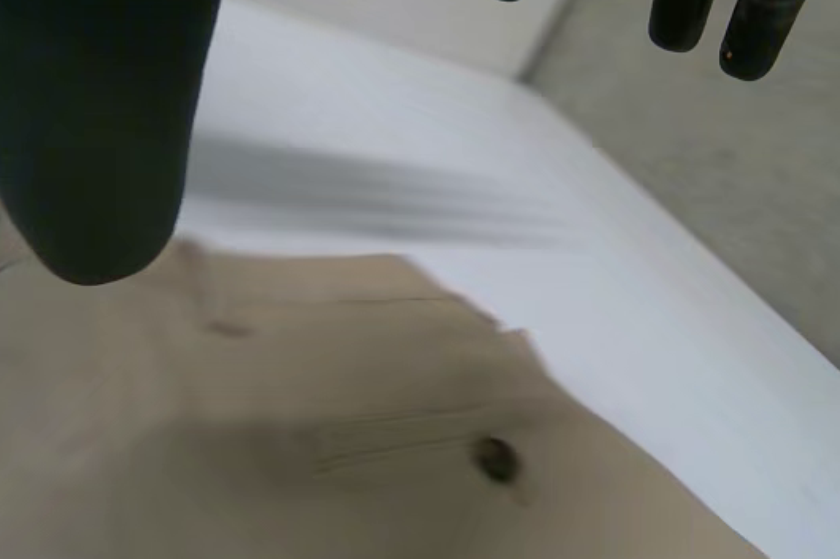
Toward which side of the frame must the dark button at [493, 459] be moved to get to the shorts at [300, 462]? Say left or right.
left
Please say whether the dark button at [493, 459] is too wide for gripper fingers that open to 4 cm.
no
